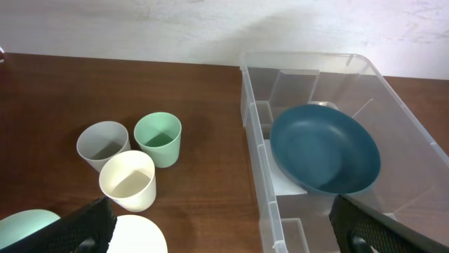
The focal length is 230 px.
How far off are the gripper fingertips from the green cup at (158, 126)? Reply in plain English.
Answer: About 34.6 cm.
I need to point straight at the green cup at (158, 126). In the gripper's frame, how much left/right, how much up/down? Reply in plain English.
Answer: Move 12.2 cm to the left and 11.2 cm down.
